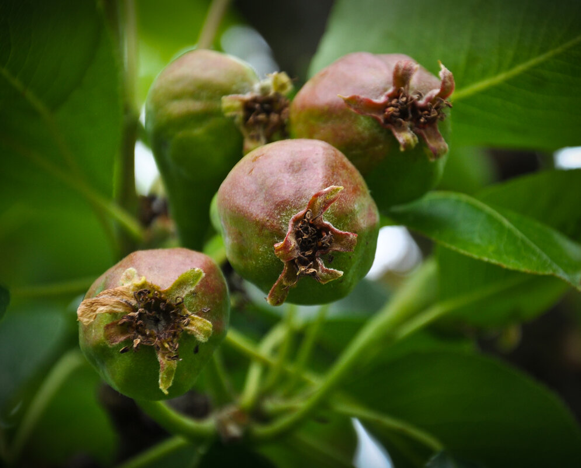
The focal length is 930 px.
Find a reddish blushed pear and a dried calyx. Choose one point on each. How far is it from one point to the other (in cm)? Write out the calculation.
Reddish blushed pear: at (298, 222), depth ≈ 12.0 cm
Dried calyx: at (149, 317), depth ≈ 12.2 cm
Gap across the image ≈ 2.3 cm
Depth gap = 12.2 - 12.0 = 0.2 cm
Total distance = √(gap across the image² + depth gap²) = √(2.3² + 0.2²) = 2.3 cm
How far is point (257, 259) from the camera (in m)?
0.123
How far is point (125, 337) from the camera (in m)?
0.122
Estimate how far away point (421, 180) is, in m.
0.139
